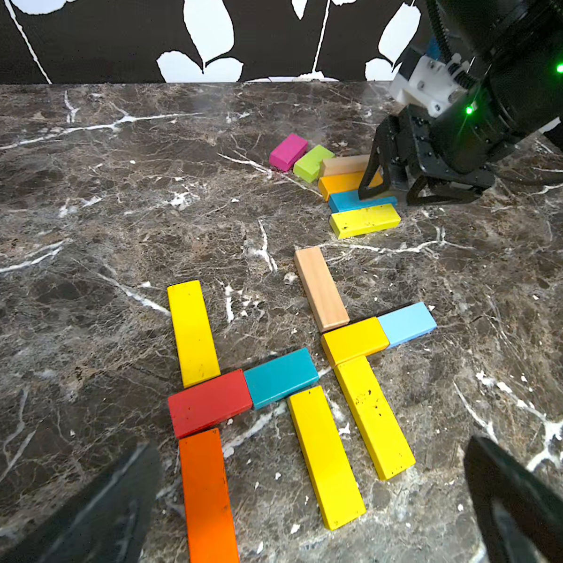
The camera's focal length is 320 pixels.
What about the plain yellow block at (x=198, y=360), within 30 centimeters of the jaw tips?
yep
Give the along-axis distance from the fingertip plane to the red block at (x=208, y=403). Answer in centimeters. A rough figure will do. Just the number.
12
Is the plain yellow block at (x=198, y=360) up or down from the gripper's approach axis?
down
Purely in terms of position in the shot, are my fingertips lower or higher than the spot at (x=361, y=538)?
higher
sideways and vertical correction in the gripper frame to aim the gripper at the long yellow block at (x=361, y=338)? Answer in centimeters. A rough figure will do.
right 5 and down 10
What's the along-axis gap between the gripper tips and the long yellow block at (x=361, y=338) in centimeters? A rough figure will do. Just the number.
18
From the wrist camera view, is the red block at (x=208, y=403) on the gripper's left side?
yep
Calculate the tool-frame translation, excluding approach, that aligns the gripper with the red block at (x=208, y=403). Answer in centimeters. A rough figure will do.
left 8 and down 11
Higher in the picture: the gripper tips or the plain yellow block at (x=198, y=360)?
the plain yellow block at (x=198, y=360)
